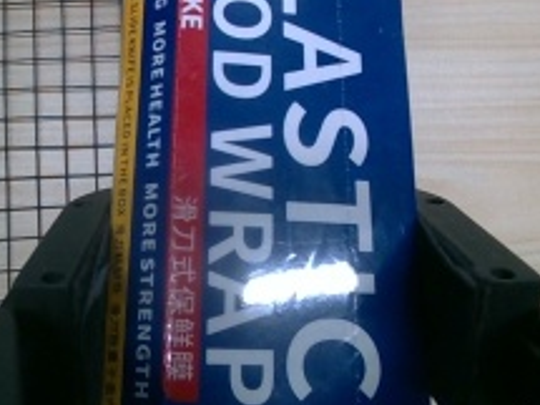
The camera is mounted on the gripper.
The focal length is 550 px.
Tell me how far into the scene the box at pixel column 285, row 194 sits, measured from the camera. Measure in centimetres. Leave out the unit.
8.7

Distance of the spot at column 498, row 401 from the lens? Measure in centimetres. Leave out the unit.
8.0

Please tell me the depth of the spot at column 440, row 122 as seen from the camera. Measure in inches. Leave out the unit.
10.4

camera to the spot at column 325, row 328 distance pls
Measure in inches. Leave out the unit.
3.3

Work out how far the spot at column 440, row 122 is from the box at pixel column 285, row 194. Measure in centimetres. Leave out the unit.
19.6

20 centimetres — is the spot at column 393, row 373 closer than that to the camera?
Yes

